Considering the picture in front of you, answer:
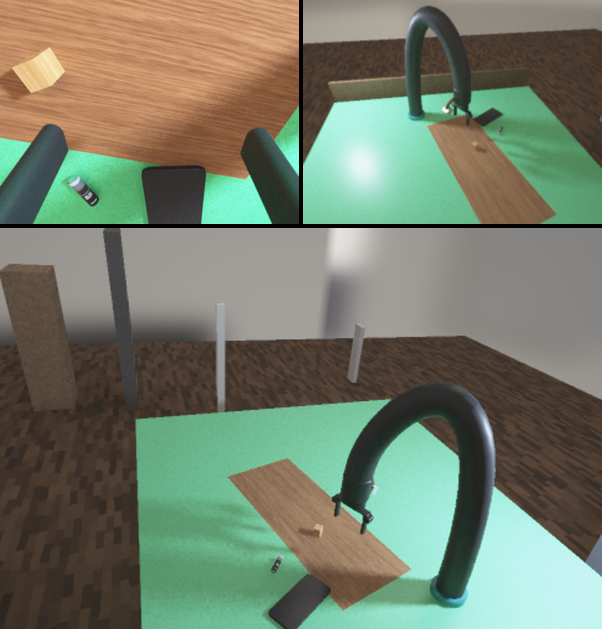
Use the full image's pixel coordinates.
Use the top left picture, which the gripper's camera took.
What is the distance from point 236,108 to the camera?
203mm

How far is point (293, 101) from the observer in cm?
19.6

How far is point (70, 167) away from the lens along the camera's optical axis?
0.841 feet

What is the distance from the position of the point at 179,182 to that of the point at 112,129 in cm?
10.4

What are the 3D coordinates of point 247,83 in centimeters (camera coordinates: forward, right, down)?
(18.8, 8.8, -2.5)

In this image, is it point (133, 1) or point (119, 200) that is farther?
point (119, 200)

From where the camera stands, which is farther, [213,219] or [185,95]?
[213,219]

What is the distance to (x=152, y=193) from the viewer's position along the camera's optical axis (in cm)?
26.7

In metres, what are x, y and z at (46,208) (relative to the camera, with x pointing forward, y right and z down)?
(0.308, -0.150, 0.141)

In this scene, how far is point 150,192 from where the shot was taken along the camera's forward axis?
26.5 centimetres

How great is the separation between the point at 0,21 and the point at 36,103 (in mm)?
76

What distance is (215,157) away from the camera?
0.240 m

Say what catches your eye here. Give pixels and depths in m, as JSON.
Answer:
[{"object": "battery", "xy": [83, 190], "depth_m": 0.261}, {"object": "phone", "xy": [174, 193], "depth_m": 0.265}, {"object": "block", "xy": [39, 70], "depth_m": 0.157}]

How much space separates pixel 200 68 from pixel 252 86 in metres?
0.052

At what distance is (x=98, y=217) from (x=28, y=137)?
16.6 cm

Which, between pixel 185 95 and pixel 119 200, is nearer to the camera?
pixel 185 95

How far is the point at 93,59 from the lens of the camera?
0.180 meters

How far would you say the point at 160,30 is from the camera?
6.51 inches
